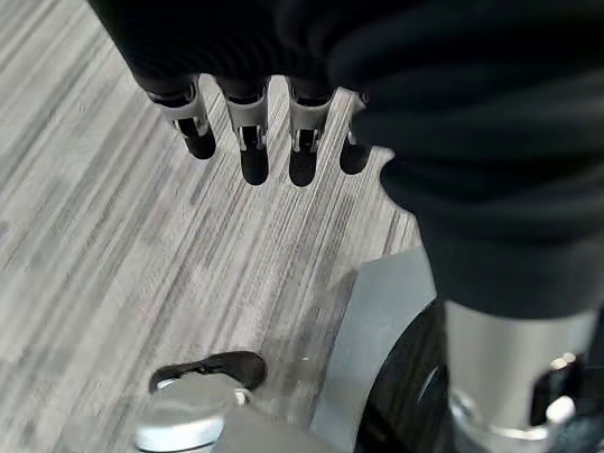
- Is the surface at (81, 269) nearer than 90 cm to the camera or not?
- yep
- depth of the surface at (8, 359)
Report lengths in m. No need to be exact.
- 0.50 m
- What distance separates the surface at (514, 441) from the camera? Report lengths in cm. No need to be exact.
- 8 cm
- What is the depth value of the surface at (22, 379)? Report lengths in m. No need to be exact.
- 0.50 m
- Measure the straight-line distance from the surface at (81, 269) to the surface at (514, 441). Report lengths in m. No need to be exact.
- 0.62 m
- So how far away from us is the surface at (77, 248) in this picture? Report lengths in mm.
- 559 mm
